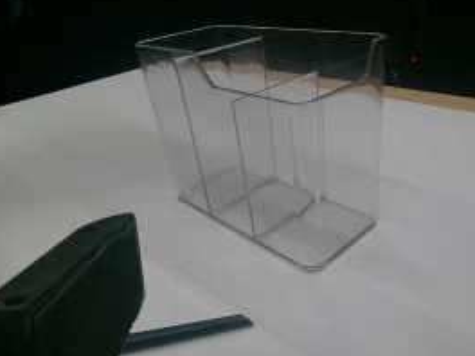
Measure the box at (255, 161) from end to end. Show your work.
Physical span ≈ 12.2 cm
Endpoints: (252, 239), (262, 27)
Span in pixels = √((262 − 252)² + (239 − 27)²) = 212 px
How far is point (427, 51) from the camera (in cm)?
185.5
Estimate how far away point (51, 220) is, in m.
0.261
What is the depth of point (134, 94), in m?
0.511
